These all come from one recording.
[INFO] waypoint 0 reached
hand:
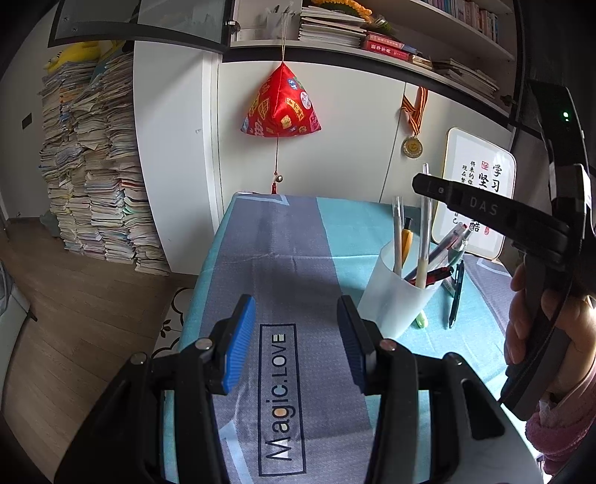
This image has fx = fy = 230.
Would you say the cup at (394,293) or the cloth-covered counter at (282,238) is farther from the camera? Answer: cloth-covered counter
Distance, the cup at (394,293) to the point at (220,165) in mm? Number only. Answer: 621
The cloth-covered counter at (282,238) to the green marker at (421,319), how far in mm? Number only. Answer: 235
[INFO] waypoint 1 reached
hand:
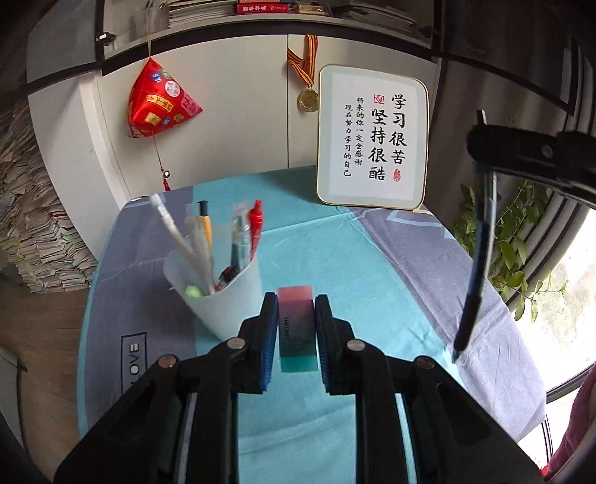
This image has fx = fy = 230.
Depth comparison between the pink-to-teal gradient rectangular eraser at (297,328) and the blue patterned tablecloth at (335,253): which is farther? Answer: blue patterned tablecloth
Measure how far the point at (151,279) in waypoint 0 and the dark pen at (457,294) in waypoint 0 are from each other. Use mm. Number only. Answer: 1107
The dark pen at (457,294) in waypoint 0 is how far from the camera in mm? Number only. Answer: 268
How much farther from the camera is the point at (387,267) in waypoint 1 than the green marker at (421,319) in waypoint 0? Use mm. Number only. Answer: 37
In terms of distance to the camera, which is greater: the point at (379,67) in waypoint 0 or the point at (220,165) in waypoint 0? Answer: point at (220,165) in waypoint 0
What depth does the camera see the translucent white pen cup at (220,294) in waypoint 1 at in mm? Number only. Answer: 146
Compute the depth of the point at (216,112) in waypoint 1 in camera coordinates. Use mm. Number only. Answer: 497
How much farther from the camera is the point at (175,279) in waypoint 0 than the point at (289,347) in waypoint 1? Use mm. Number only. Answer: 802
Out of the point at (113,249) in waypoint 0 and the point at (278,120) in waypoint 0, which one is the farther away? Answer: point at (113,249) in waypoint 0
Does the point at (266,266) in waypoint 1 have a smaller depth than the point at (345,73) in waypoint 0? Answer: yes
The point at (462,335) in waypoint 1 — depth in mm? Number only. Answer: 102
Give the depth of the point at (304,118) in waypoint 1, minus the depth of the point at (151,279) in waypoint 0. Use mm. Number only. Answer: -309
